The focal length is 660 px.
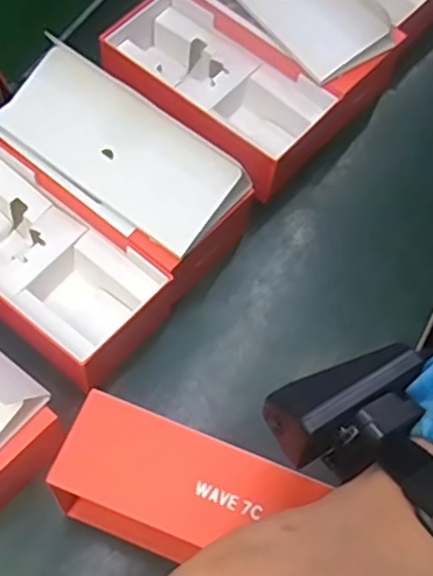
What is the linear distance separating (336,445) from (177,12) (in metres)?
0.433

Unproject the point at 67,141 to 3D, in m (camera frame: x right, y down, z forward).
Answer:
(-0.103, -0.100, 0.463)

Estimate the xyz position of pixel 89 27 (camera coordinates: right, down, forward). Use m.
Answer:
(-0.123, -0.249, 0.655)

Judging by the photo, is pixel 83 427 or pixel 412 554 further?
pixel 83 427

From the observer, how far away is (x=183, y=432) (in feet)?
1.142

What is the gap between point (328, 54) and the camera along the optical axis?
21.41 inches

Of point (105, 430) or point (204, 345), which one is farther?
point (204, 345)

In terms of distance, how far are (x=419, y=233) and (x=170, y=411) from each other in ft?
0.838

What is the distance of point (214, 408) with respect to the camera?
45.3cm

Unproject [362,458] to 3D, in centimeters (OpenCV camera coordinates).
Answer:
(6.1, 7.1, 27.2)

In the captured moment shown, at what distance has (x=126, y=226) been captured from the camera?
1.474ft

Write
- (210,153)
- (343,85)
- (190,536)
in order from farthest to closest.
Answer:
(343,85), (210,153), (190,536)

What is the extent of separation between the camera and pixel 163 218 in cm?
44.5

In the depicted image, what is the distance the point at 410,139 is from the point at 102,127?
281mm

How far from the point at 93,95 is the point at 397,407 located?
11.94 inches

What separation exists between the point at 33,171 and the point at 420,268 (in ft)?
0.998

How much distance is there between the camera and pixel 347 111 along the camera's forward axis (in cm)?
57.8

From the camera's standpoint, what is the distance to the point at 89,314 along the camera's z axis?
18.33 inches

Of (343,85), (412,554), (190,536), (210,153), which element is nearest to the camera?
(412,554)

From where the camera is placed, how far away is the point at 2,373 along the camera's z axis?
366 mm

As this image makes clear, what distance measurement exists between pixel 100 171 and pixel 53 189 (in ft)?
0.131

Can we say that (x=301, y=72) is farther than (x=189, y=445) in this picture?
Yes

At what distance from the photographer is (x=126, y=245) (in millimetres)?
452
